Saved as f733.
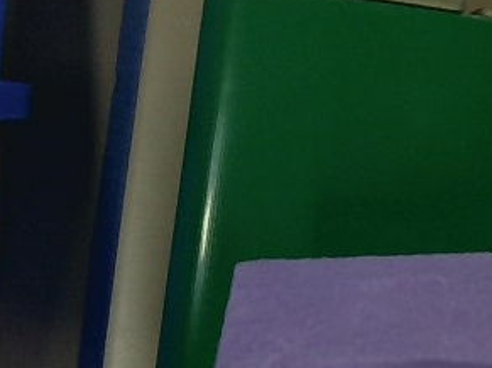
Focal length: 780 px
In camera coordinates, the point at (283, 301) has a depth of 16.3 centimetres.
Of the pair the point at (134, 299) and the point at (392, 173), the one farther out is the point at (134, 299).
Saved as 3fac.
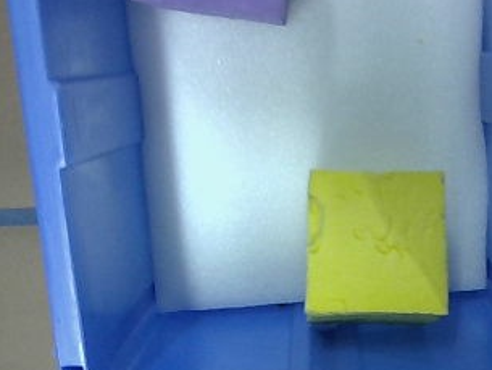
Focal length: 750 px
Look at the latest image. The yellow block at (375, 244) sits 31.1 centimetres from the camera.
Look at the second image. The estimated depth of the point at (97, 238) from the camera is 31.5 centimetres.
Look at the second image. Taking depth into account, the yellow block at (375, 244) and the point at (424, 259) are 2.2 centimetres apart.
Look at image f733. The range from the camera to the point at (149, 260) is 31.4 centimetres.
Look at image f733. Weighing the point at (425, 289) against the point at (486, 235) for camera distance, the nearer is the point at (425, 289).
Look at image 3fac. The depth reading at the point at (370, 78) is 36.6 centimetres.
